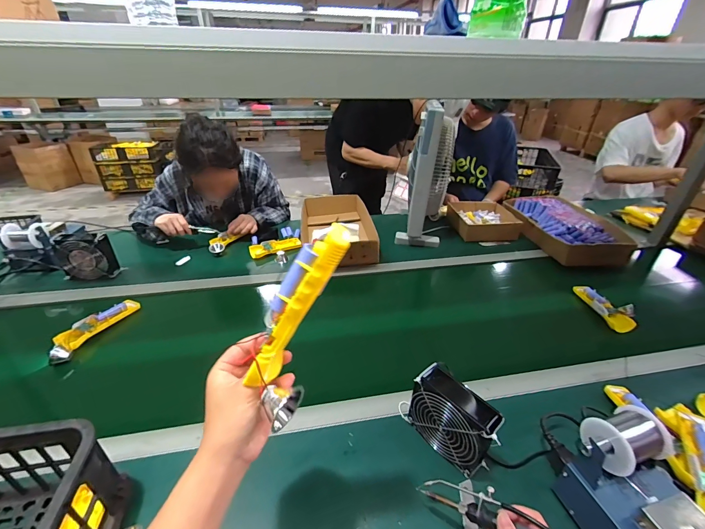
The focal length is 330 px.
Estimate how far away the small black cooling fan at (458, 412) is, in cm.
49.5
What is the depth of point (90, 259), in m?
0.862
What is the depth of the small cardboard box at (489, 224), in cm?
123.0
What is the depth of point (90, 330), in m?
0.710
